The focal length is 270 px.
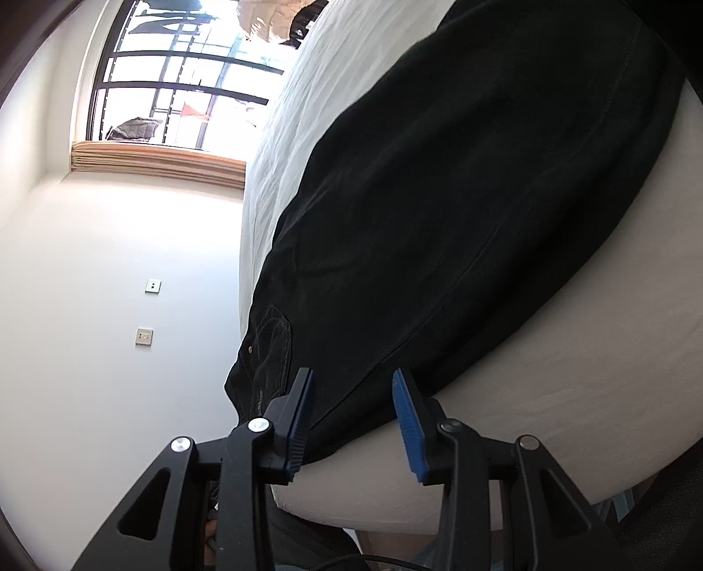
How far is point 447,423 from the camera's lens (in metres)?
0.077

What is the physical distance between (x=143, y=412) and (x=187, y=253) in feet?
3.319

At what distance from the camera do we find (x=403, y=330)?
5.46 inches

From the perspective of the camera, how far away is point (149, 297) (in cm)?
116.7

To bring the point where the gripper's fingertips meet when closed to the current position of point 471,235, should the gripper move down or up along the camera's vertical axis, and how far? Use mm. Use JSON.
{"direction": "up", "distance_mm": 66}

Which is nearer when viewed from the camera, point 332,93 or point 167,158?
point 332,93

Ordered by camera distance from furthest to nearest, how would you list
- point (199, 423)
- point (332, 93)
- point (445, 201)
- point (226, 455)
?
point (199, 423) > point (332, 93) > point (445, 201) > point (226, 455)

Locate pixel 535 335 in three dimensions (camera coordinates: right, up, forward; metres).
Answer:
(0.072, -0.014, 0.088)

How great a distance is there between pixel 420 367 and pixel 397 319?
3.0 centimetres

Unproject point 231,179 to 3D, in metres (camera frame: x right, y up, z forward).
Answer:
(-1.058, 1.075, 2.065)

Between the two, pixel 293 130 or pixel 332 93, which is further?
pixel 293 130

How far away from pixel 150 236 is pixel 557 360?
193.1 centimetres

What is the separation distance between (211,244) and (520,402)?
188.8 centimetres

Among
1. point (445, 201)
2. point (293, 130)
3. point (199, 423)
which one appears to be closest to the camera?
point (445, 201)

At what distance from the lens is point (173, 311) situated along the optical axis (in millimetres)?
1212

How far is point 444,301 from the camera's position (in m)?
0.117

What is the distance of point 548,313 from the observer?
0.276ft

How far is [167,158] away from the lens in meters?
1.614

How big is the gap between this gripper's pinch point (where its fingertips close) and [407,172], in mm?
114

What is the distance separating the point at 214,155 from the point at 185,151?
0.269 m

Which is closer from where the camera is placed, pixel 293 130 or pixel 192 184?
pixel 293 130

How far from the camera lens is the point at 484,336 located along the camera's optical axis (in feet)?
0.345

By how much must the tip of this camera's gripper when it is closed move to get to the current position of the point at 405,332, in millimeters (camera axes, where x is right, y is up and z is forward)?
(27, 20, 8)

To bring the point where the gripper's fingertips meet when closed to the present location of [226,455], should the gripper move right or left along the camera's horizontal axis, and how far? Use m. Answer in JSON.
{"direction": "left", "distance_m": 0.037}

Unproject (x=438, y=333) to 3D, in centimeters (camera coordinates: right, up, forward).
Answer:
(4.0, -1.5, 11.8)

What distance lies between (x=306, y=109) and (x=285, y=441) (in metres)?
0.516

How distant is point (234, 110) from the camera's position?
2266mm
